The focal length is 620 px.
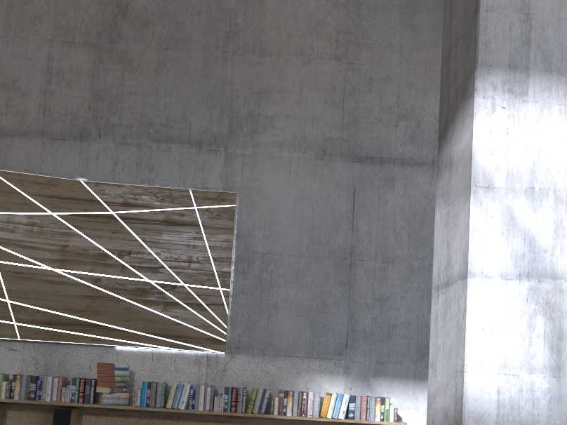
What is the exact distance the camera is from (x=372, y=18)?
21.1ft

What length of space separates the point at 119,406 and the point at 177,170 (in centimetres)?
226

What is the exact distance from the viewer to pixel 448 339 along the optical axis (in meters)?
2.53

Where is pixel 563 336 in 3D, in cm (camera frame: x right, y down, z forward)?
(108, 48, 233)

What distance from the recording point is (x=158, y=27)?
20.7ft

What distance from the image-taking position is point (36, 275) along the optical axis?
554 cm

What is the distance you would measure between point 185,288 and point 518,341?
381cm

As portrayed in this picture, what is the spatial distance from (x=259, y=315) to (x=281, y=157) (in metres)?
1.53

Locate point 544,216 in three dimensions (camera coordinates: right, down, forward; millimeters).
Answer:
(1021, 18, 2448)

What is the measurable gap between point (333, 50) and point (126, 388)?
3774 mm

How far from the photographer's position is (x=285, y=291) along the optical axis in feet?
18.8

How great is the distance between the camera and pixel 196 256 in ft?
18.9

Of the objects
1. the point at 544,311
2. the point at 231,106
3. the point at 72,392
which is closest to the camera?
the point at 544,311

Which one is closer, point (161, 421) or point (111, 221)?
point (161, 421)

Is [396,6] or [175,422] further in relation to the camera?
[396,6]

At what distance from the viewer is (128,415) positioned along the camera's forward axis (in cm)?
537

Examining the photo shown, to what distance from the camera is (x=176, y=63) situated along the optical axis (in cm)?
623

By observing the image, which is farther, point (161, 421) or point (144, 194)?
point (144, 194)

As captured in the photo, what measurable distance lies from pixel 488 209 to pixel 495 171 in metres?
0.15

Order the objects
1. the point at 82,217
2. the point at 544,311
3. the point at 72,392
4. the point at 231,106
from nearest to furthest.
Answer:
the point at 544,311, the point at 72,392, the point at 82,217, the point at 231,106

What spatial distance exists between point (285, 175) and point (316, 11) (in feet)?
5.48

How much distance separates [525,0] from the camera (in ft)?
8.75

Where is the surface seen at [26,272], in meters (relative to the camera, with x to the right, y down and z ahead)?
(-2.32, 0.54, 5.52)
